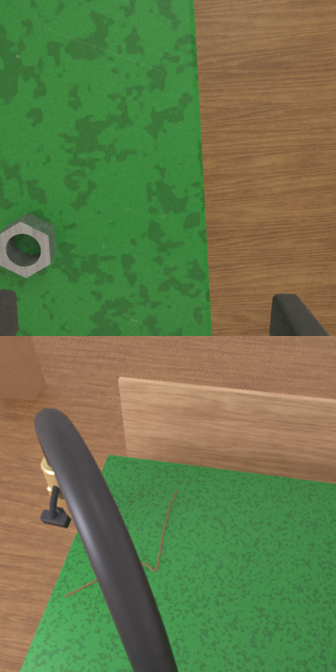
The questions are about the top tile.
Of the surface at column 325, row 82 and the surface at column 129, row 161, the camera is closer to the surface at column 129, row 161.
For the surface at column 207, row 178 versus the surface at column 98, row 31, the deeper object is the surface at column 207, row 178.
Relative to the camera, the surface at column 53, row 145 sits at a depth of fifteen centimetres.
